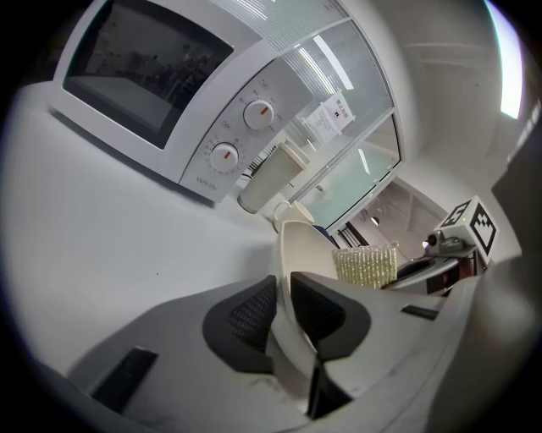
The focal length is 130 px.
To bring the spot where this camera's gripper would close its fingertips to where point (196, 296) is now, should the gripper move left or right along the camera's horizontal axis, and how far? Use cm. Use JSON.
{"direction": "left", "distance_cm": 5.8}

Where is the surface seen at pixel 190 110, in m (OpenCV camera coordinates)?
(-0.107, -0.127, 0.113)

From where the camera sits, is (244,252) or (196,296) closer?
(196,296)

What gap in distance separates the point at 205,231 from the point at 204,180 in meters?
0.08

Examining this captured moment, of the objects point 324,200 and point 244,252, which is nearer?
point 244,252

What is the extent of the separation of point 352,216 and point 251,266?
2143 millimetres

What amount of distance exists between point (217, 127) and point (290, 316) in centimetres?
22.9

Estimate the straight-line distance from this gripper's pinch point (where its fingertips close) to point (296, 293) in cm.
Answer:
2.1

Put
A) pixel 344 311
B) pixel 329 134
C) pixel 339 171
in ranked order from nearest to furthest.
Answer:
pixel 344 311
pixel 329 134
pixel 339 171

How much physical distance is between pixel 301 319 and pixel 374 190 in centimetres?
228.0

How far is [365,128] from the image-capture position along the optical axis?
42.81 inches

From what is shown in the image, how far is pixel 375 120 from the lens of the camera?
3.374ft

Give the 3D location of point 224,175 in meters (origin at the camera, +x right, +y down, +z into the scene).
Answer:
(-0.084, -0.060, 0.189)

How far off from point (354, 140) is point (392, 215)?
12.318 ft

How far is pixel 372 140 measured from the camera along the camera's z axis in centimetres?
128.1

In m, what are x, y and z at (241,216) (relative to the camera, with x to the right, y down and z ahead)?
(-0.081, 0.006, 0.279)

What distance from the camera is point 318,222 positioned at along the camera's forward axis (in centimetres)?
204.0

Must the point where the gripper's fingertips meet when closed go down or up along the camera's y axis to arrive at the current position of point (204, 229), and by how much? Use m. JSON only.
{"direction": "up", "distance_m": 0.029}

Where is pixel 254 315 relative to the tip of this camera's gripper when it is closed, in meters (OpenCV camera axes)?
(-0.024, 0.017, -0.036)

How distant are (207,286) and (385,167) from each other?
248.7 cm

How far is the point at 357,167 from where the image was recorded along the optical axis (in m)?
1.53

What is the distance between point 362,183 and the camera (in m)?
1.72

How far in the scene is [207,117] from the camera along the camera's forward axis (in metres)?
0.12

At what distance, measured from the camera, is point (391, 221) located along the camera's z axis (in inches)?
133.94

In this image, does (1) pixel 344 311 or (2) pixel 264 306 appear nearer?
(1) pixel 344 311

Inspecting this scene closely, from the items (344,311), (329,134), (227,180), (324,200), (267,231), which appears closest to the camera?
(344,311)

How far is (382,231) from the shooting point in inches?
140.75
